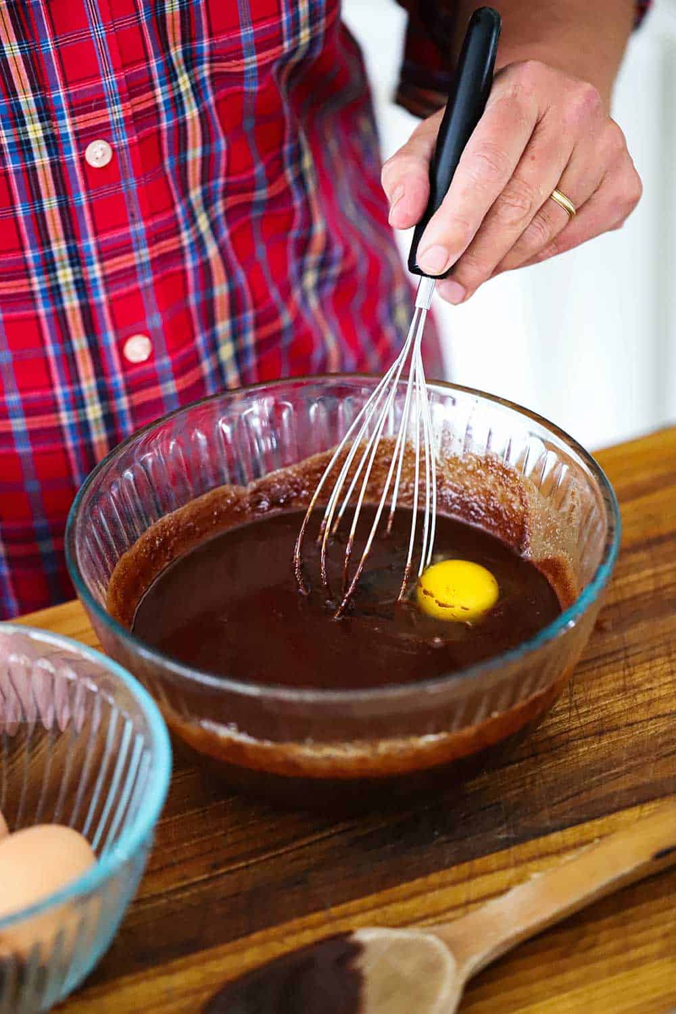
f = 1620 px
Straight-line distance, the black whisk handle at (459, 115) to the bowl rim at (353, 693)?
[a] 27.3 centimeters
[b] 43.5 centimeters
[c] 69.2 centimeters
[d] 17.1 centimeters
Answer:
a
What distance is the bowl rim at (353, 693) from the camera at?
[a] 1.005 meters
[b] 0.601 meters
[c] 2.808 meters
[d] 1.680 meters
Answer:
b
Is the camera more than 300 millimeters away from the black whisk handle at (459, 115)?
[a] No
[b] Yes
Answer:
b
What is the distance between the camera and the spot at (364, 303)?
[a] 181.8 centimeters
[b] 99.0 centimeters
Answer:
b
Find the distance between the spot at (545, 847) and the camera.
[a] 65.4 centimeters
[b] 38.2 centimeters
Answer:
a
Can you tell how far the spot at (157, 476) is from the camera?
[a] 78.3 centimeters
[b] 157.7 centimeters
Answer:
a
